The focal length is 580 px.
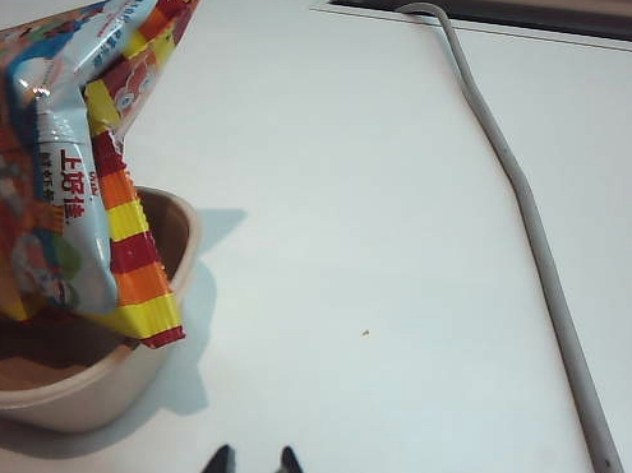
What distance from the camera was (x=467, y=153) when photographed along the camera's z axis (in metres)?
0.353

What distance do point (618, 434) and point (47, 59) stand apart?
9.09 inches

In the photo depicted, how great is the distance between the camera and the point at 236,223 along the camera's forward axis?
31.4 centimetres

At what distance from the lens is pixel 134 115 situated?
227mm

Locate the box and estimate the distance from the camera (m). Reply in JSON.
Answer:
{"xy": [68, 397], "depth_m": 0.182}

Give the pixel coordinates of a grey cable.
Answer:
[529,226]

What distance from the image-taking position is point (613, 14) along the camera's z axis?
50.5 centimetres

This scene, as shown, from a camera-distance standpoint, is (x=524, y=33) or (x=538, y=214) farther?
(x=524, y=33)

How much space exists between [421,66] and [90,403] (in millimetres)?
349

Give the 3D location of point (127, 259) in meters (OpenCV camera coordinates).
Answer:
(-0.060, 0.007, 0.184)

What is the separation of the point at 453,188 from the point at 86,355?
20.8 cm

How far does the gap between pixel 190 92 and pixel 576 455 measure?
35.0cm

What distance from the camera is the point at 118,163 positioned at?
0.191 m

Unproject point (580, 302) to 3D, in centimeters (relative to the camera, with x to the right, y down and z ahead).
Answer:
(11.6, 2.9, 25.7)

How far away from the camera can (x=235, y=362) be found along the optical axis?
243 mm

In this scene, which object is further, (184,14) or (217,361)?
(217,361)

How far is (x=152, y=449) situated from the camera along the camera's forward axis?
21.6 cm

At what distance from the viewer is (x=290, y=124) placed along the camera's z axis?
0.392 meters

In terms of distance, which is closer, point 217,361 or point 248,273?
point 217,361
